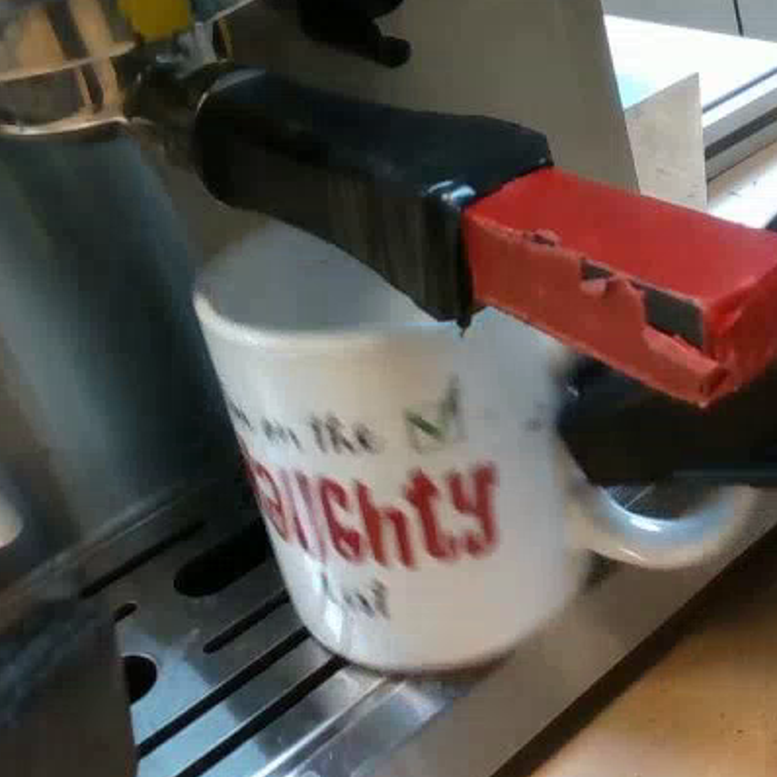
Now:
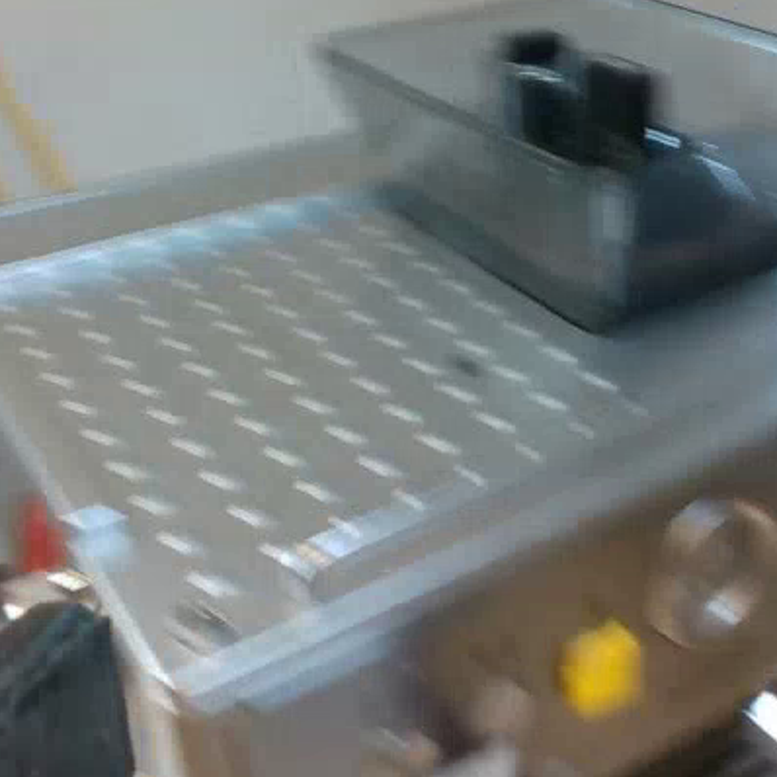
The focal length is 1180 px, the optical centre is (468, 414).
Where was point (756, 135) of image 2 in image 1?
out of view
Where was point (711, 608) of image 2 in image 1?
out of view
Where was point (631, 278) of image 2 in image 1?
out of view
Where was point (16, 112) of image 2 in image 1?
out of view
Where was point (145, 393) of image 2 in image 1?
out of view
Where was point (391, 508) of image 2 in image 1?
out of view
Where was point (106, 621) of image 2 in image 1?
on the gripper
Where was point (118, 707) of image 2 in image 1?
on the gripper
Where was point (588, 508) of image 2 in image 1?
out of view
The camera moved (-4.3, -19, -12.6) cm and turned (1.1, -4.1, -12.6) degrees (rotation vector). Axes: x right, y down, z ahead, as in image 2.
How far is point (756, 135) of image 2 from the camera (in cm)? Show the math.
In image 1: out of view, so can't triangulate
Estimated depth ~ 36.7 cm
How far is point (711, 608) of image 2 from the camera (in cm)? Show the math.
In image 1: out of view, so can't triangulate
Estimated depth ~ 32.7 cm
